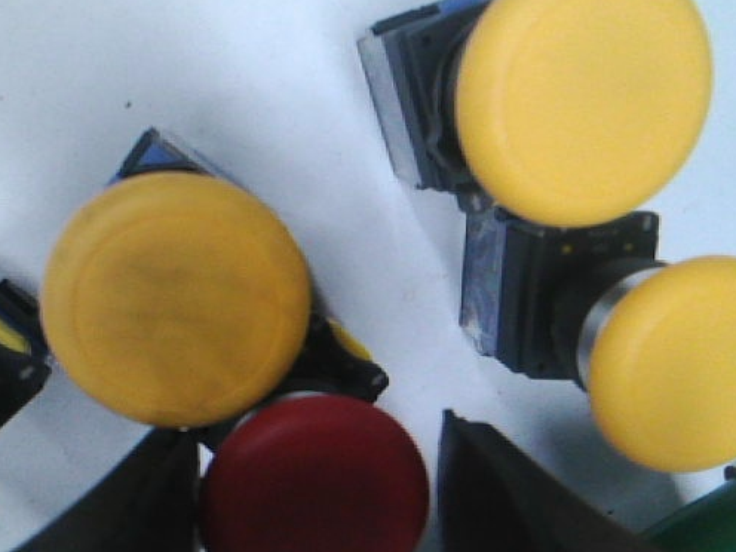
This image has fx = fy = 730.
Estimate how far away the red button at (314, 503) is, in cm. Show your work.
True size ≈ 3.7 cm
Opposite edges: (201, 503), (428, 503)
Apparent size = 428 - 201 = 227 px
Distance = focal length · true size / apparent size = 730 · 3.7 / 227 = 11.9 cm
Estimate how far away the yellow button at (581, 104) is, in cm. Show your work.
True size ≈ 3.7 cm
Opposite edges: (456, 104), (708, 104)
Apparent size = 708 - 456 = 252 px
Distance = focal length · true size / apparent size = 730 · 3.7 / 252 = 10.7 cm
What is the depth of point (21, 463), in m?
0.186
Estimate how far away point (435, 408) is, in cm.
20.1
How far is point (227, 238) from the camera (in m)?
0.102
